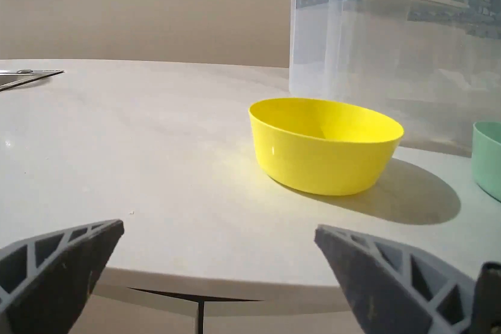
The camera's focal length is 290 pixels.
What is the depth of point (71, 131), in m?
0.305
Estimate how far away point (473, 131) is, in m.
0.224
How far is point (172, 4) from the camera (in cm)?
109.0
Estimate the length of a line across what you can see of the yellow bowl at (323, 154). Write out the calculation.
Actual span ≈ 9.5 cm
Opposite edges: (253, 138), (391, 156)
Span in pixels = sqrt((391 - 253)^2 + (156 - 138)^2) = 139 px
